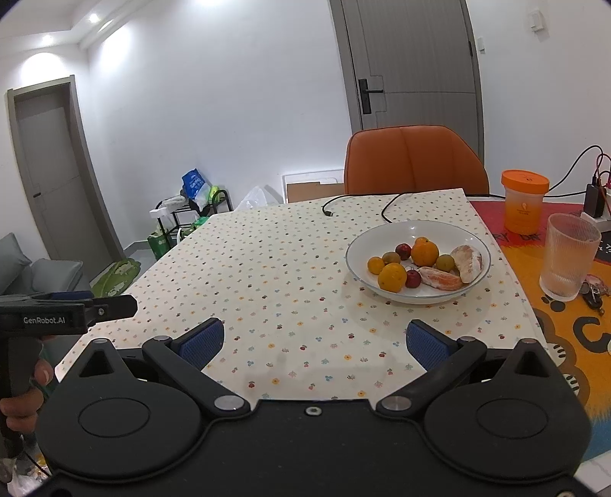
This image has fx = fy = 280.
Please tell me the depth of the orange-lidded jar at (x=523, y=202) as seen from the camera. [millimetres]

~413 millimeters

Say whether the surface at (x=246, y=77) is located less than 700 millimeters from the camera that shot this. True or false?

false

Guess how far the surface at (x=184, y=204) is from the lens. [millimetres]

~2093 millimeters

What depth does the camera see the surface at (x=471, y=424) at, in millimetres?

~44 millimeters

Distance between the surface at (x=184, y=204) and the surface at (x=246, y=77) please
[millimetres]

~1088 millimeters

